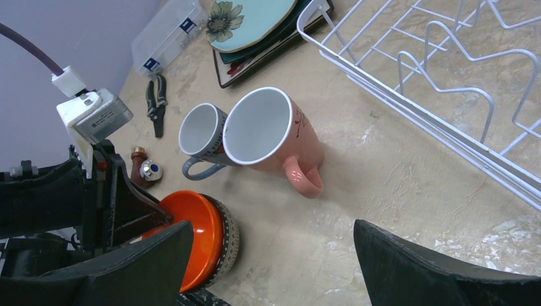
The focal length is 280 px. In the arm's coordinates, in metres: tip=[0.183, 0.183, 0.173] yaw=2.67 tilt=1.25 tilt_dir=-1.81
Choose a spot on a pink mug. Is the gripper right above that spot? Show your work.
Pink mug: pixel (268, 131)
Where the gripper would land: (365, 251)
Offset right in the image ≈ -0.074 m
Offset up in the image ≈ 0.133 m
Image right, in the arm's axes = (cos(yaw), sin(yaw)) = (cos(2.67), sin(2.67)) = (-0.891, 0.454)
Image up, in the arm's axes = (-sin(yaw), cos(yaw)) = (-0.454, -0.891)
Move = offset right × image right + offset up × image up = -0.074 × (-0.891, 0.454) + 0.133 × (-0.454, -0.891) = (0.006, -0.152) m
Goal = tip + move = (0.183, 0.183) + (0.006, -0.152) = (0.189, 0.031) m
Distance to move = √(0.006² + (-0.152)²) = 0.152 m
Lined up (within 0.02 m)? 0.152 ≥ 0.02, so no
